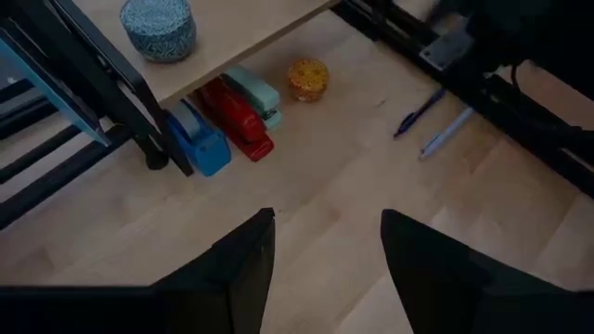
Mirror this picture across its vertical midline: is the blue dispenser now left or right of centre?
right
Which side of the blue dispenser is its far side from the gripper, right or left, as the camera sees it?
left
